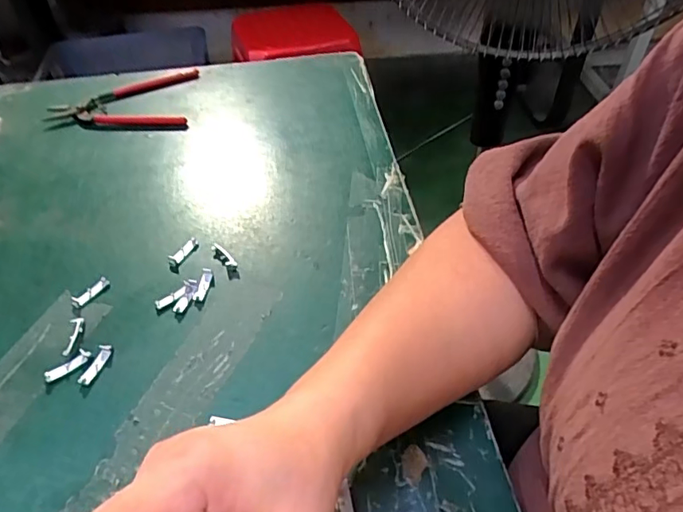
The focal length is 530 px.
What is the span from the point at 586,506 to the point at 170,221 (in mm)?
353

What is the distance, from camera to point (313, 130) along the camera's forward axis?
53.3 centimetres

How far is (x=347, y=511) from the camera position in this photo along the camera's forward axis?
0.275 metres

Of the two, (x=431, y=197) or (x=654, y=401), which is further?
(x=431, y=197)

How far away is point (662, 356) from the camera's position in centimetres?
19.4

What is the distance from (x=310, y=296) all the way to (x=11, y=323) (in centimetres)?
21.1

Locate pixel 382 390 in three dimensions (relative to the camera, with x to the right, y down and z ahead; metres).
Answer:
(0.019, 0.062, 0.244)

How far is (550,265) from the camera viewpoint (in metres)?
0.274

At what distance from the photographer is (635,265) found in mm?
232

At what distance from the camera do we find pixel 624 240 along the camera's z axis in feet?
0.765

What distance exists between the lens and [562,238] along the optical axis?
26.3 centimetres

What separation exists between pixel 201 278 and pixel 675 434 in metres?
0.306

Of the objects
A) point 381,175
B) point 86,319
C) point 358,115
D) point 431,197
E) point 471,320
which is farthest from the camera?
point 431,197

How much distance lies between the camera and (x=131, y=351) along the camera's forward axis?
13.98 inches

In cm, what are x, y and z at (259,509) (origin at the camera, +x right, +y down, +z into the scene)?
(-2.9, 9.0, 18.9)

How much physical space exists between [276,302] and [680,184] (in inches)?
9.96

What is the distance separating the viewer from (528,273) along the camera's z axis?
0.293m

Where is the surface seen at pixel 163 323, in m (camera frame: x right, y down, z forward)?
(-0.123, 0.047, 0.371)

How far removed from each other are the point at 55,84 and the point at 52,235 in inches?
11.11

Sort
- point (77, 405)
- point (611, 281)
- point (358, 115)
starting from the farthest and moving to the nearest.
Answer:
point (358, 115)
point (77, 405)
point (611, 281)

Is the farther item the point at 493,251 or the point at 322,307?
the point at 322,307

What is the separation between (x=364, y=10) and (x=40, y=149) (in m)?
1.892

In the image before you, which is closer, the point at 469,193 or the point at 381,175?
the point at 469,193
